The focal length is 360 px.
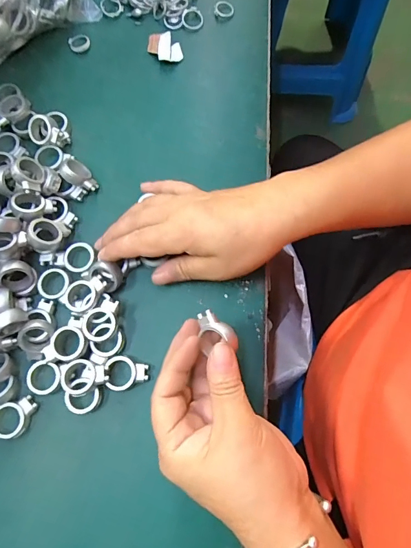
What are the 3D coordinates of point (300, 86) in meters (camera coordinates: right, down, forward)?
(0.263, -0.521, 1.012)

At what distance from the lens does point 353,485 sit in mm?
227

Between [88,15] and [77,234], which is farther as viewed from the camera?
[88,15]

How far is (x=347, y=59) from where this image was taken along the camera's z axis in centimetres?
93.1

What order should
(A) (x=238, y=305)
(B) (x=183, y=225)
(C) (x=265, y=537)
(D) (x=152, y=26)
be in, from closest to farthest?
(C) (x=265, y=537) < (B) (x=183, y=225) < (A) (x=238, y=305) < (D) (x=152, y=26)

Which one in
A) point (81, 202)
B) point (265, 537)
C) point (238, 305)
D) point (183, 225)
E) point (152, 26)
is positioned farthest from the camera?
point (152, 26)

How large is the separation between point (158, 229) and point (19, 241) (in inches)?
4.54

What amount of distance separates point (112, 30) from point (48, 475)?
41.7cm

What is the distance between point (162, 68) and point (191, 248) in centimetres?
21.6

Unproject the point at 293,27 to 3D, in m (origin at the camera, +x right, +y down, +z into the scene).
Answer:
(0.285, -0.795, 1.176)

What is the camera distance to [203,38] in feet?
1.23

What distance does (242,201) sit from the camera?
0.26 m

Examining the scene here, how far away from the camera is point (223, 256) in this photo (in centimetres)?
25.7

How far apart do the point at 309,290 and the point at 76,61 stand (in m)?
0.38

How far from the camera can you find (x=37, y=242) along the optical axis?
28.6cm

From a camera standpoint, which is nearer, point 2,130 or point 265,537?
point 265,537

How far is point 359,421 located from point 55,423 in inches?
8.63

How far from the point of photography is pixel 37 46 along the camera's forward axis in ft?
1.24

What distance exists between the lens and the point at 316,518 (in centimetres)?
21.0

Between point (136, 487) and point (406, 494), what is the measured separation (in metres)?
0.18

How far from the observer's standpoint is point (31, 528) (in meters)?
0.26

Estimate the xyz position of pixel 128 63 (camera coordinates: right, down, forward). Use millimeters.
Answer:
(-78, -213, 368)

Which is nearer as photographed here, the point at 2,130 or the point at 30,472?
the point at 30,472
